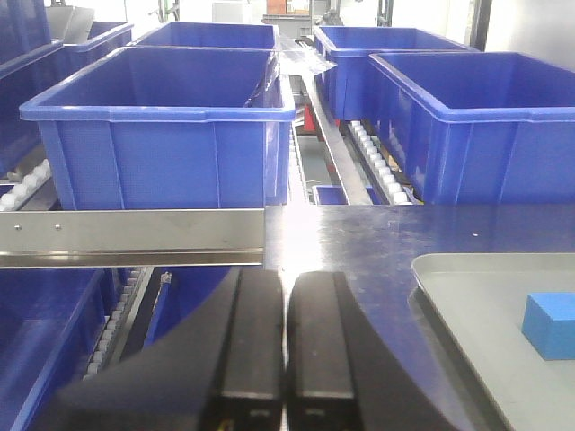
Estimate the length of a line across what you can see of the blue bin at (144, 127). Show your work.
Real size ≈ 31.9 cm
Edges: (40, 127), (289, 127)
Apparent size = 289 - 40 = 249 px
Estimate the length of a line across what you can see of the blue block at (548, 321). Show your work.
Real size ≈ 4.7 cm
Edges: (548, 293), (548, 359)
Apparent size = 359 - 293 = 66 px
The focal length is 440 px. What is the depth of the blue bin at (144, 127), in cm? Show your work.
Depth = focal length × real size / apparent size = 440 × 31.9 / 249 = 56.4 cm
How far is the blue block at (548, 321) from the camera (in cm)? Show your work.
Depth = focal length × real size / apparent size = 440 × 4.7 / 66 = 31.3 cm
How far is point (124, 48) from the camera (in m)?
0.955
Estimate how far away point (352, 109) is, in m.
1.057
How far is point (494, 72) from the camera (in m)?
1.001
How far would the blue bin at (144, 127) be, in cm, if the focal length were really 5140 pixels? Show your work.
Depth = focal length × real size / apparent size = 5140 × 31.9 / 249 = 658.5 cm
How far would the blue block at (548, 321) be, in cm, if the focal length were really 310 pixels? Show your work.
Depth = focal length × real size / apparent size = 310 × 4.7 / 66 = 22.1 cm
